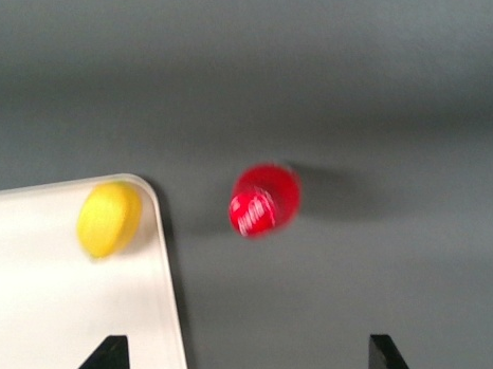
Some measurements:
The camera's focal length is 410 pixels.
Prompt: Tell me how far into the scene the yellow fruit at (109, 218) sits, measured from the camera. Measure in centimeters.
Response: 36.7 centimeters.

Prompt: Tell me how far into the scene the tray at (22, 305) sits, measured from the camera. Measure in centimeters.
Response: 43.3 centimeters.

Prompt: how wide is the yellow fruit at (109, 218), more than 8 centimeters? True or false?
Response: False.

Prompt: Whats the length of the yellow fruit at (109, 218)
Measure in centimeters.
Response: 7.6 centimeters.

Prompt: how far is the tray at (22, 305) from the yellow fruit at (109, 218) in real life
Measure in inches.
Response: 6.6 inches.

